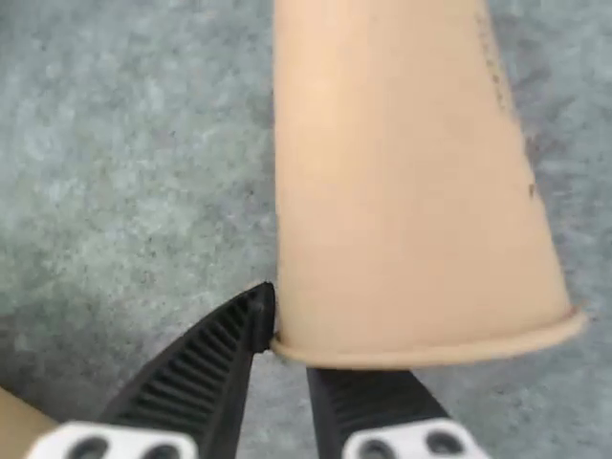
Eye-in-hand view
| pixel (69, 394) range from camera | 0.147m |
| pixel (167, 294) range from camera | 0.146m |
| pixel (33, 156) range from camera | 0.144m |
